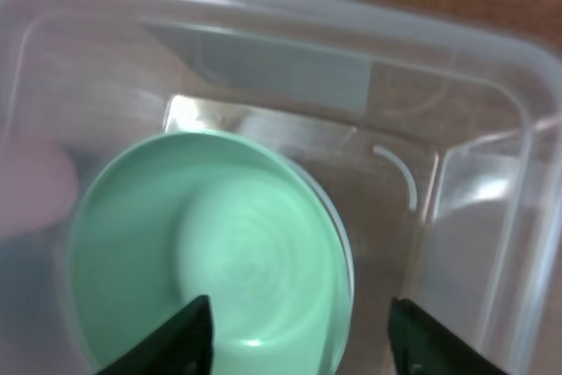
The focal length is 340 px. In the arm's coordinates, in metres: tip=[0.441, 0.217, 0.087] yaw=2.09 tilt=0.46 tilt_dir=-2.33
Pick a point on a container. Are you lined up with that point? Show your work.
Container: at (425, 111)
Going straight down, the gripper lands at: (329, 263)
Error right in the image ≈ 0.048 m
Error up in the image ≈ 0.076 m
Image right, in the arm's axes = (cos(yaw), sin(yaw)) = (cos(2.09), sin(2.09)) = (-0.496, 0.868)
Image up, in the arm's axes = (-sin(yaw), cos(yaw)) = (-0.868, -0.496)
Move = error right × image right + error up × image up = 0.048 × (-0.496, 0.868) + 0.076 × (-0.868, -0.496) = (-0.090, 0.004) m
New position = tip + move = (0.441, 0.217) + (-0.090, 0.004) = (0.351, 0.221) m
Length of the move = √((-0.090)² + 0.004²) = 0.090 m
Lined up (within 0.02 m)? 0.090 ≥ 0.02, so no
